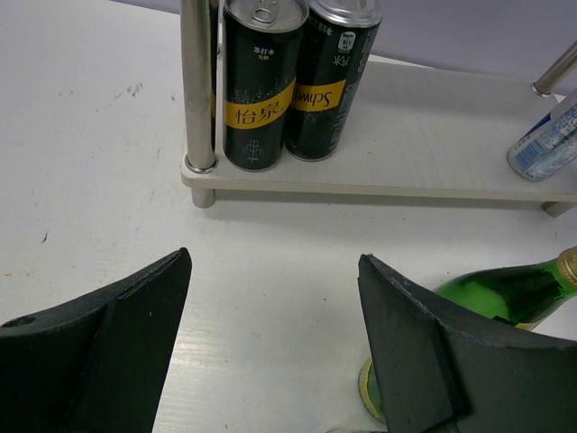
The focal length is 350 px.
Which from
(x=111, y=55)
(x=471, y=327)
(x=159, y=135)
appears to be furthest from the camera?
(x=111, y=55)

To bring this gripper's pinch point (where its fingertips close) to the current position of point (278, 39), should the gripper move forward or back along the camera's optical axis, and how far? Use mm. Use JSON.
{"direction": "forward", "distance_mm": 67}

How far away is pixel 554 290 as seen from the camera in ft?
0.727

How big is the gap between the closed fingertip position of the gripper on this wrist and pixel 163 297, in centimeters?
4.8

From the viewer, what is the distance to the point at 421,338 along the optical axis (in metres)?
0.081

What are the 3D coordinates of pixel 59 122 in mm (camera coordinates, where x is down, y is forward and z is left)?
(-110, 399, 260)

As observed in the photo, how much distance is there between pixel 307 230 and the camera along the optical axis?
38.9 cm

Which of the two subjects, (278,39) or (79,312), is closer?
(79,312)

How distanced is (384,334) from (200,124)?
222 mm

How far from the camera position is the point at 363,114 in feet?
1.316

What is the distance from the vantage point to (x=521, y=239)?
438 millimetres

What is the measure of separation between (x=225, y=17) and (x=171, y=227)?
21.4cm

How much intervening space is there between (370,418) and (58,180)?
384 mm

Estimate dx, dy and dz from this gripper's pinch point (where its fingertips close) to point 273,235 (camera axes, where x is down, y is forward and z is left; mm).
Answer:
(1, 229, 9)

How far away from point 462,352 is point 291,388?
279 millimetres

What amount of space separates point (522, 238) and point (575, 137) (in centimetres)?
14.5

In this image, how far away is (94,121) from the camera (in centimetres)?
40.7

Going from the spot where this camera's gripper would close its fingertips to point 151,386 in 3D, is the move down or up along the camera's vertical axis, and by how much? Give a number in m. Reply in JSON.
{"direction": "down", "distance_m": 0.035}

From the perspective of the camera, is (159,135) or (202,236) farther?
(159,135)

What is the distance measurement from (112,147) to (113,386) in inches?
14.42

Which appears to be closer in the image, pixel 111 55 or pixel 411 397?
pixel 411 397

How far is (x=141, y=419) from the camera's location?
102 mm

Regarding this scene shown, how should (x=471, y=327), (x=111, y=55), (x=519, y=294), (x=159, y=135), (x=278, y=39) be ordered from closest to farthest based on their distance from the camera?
(x=471, y=327) → (x=278, y=39) → (x=519, y=294) → (x=159, y=135) → (x=111, y=55)

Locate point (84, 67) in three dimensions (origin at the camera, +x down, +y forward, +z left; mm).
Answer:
(-193, 444, 258)

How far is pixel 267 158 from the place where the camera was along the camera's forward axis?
31.8 centimetres

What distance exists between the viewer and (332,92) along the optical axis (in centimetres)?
27.5

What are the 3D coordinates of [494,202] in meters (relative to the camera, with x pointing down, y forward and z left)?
(-0.021, 0.460, -0.272)
